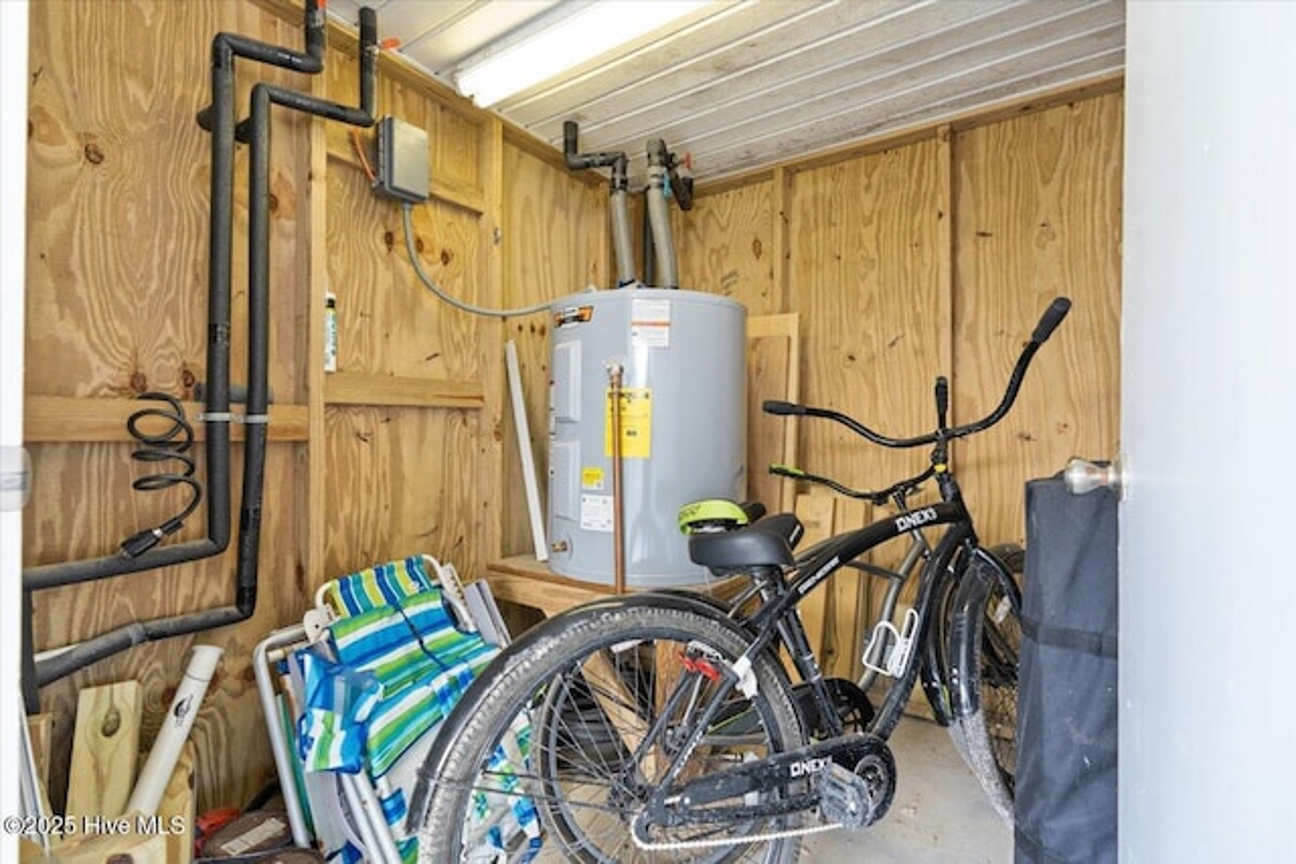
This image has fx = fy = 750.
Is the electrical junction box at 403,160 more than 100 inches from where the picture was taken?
No
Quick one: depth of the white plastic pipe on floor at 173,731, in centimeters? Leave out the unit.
139.0
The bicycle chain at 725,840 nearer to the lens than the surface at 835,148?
Yes
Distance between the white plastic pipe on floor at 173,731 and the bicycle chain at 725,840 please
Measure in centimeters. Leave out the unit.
102.8
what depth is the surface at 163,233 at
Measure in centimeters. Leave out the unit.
150.6
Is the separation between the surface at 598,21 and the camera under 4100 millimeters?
Yes
